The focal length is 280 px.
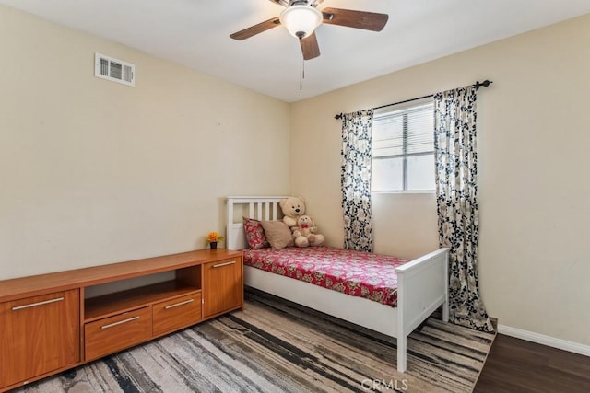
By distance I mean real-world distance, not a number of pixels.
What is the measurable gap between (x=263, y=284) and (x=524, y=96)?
2.89 m

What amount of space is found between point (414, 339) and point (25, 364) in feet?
8.77

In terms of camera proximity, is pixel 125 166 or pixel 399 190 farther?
pixel 399 190

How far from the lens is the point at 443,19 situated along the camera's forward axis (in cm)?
216

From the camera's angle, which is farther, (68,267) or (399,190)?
(399,190)

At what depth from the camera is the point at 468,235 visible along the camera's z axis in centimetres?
255

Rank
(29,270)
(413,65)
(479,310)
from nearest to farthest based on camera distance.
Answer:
(29,270), (479,310), (413,65)

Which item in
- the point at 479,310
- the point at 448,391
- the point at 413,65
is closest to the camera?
the point at 448,391

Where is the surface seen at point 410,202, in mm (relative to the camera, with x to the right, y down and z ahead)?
(1210, 58, 2943)

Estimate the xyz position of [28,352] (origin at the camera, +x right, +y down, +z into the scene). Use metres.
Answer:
(-1.62, 0.95, 1.70)

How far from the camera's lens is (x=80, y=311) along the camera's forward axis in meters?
1.88

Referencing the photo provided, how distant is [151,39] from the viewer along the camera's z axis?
2455mm

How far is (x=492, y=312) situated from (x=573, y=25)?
2377 mm

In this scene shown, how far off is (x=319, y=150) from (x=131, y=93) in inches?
87.2

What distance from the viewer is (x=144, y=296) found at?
235 cm

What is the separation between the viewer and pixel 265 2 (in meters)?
1.96

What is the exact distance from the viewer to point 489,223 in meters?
2.48

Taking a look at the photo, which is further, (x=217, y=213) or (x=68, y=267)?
(x=217, y=213)

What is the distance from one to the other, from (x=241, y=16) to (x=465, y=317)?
3.16 metres

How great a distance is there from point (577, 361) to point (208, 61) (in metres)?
3.95

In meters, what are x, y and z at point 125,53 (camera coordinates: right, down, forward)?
(-1.54, -1.30, 2.56)

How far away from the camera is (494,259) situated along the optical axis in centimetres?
246

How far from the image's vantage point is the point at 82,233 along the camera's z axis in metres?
2.32
